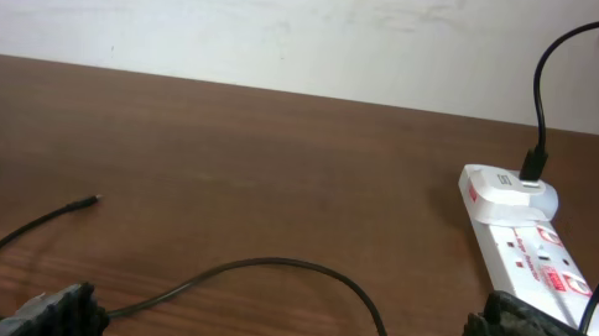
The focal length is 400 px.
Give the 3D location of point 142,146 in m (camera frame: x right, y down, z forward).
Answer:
(-0.175, -0.024, 0.446)

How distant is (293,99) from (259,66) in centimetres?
7.4

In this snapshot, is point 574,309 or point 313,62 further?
point 313,62

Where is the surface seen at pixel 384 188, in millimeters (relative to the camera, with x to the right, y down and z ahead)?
(89, 21, 425)

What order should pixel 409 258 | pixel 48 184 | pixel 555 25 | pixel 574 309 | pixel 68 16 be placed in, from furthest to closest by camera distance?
pixel 68 16 → pixel 555 25 → pixel 48 184 → pixel 409 258 → pixel 574 309

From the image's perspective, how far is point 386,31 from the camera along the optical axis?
0.556 metres

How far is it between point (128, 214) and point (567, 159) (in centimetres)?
53.3

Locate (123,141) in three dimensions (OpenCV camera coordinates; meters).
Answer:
(-0.201, -0.030, 0.452)

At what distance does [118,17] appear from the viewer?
1.917 ft

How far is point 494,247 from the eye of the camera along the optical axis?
0.330 meters

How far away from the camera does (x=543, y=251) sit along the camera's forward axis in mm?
327

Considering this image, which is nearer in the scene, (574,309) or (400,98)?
(574,309)

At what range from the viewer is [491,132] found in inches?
22.47

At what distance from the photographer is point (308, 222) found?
1.201 feet

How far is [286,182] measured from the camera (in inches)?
16.37

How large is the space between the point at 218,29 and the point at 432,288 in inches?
17.91

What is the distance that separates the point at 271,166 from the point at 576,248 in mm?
304

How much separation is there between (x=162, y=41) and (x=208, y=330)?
1.542 ft

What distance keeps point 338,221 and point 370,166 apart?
0.113 meters

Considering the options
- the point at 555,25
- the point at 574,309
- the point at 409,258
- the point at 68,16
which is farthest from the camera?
the point at 68,16

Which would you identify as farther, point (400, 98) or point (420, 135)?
point (400, 98)

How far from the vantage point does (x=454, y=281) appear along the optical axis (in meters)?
0.324

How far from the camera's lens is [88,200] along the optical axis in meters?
0.353
